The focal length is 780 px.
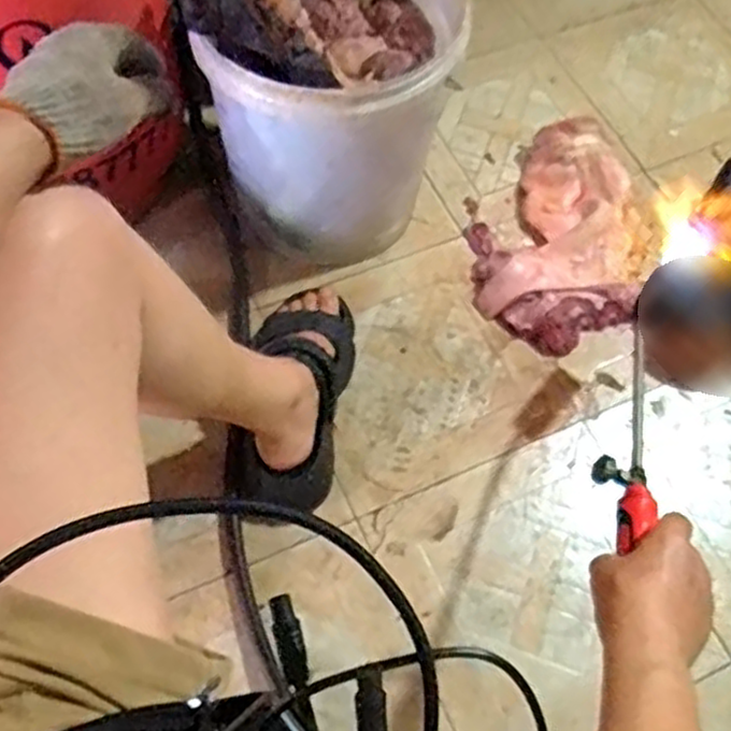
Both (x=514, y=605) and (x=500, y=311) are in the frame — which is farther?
(x=500, y=311)

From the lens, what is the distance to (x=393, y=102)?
801mm

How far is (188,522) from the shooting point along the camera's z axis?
86.4 cm

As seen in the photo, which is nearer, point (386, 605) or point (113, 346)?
point (113, 346)

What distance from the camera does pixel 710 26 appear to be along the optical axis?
4.636 ft

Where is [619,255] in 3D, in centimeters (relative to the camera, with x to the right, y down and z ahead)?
(34.3, -14.9, 105.3)

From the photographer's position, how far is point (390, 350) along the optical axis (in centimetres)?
99.5

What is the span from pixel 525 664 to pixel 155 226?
0.72 m

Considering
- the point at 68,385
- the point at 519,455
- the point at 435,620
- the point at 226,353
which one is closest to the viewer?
the point at 68,385

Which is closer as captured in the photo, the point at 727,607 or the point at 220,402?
the point at 220,402

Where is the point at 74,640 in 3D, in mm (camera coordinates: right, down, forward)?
(-159, 150, 427)

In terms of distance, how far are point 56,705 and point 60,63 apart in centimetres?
36.0

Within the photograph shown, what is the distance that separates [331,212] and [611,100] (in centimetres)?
60.6

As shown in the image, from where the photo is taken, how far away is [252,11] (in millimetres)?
767

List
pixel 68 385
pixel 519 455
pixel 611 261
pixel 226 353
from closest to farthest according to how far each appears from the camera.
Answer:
1. pixel 68 385
2. pixel 226 353
3. pixel 519 455
4. pixel 611 261

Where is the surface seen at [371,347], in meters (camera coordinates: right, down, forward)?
(0.008, -0.023, 0.993)

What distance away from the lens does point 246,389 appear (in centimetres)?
71.6

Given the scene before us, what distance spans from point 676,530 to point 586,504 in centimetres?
37.2

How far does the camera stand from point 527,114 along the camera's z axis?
48.75 inches

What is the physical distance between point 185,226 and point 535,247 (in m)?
0.48

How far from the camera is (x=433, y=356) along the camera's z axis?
995 millimetres

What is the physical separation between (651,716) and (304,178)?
65.9cm

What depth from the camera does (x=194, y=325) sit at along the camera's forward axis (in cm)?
59.7
